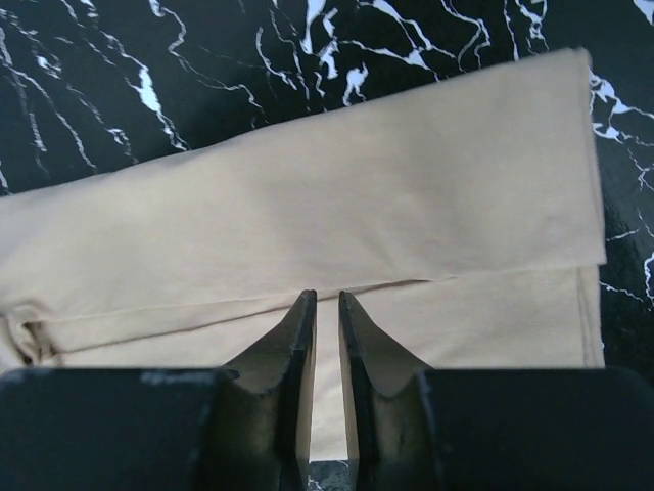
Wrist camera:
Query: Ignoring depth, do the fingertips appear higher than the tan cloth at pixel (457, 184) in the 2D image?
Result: No.
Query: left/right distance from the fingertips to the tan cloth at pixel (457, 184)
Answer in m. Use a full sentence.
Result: Centering the tool tip on the tan cloth at pixel (457, 184) calls for a sideways translation of 0.073 meters to the right.
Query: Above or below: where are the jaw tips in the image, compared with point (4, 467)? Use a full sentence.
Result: The jaw tips appear above point (4, 467) in the image.
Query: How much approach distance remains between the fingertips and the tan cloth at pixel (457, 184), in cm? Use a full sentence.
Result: The tan cloth at pixel (457, 184) lies ahead of the gripper tips, along the gripper axis, by 9.1 centimeters.
